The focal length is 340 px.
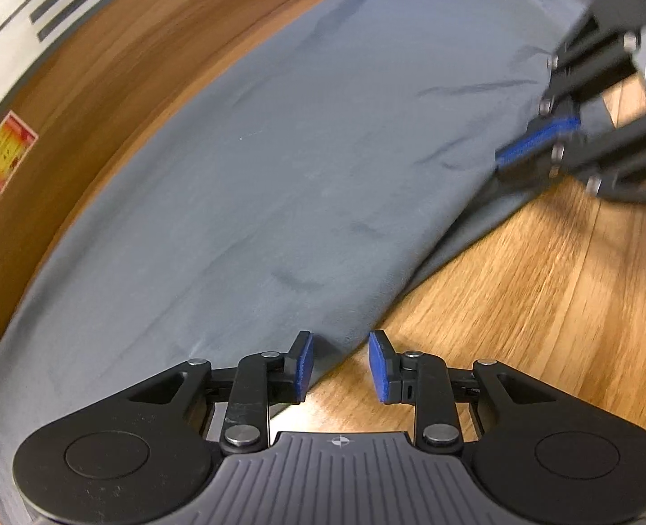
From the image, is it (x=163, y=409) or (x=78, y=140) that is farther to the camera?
(x=78, y=140)

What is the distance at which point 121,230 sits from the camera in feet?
0.78

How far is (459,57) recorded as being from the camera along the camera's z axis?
0.23 m

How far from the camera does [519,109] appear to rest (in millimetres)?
197

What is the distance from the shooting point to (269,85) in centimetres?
25.2

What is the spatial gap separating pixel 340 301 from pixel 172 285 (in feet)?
0.37

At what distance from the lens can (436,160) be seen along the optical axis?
19.6 cm

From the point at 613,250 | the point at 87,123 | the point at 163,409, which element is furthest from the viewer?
the point at 87,123

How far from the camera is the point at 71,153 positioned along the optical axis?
0.26 metres

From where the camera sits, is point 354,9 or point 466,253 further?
point 354,9

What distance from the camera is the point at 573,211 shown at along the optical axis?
17.5 centimetres

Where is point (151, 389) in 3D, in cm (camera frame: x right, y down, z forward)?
(-4.8, 3.5, 8.0)

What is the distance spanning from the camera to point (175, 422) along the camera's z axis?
0.06 metres

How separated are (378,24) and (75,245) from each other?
345mm

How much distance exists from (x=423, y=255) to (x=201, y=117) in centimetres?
21.0

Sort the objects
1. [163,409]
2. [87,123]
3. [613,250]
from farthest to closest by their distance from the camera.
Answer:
1. [87,123]
2. [613,250]
3. [163,409]

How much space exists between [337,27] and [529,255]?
0.867 ft

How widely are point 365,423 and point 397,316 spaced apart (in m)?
0.06

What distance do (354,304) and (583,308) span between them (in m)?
0.14

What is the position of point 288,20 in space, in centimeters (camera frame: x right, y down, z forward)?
(-4.4, -27.5, 31.3)

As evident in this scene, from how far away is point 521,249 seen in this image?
7.10 inches

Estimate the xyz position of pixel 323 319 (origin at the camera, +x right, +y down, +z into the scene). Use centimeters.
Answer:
(0.0, 3.0, 17.7)

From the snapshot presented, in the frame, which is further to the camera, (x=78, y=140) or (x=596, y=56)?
(x=78, y=140)
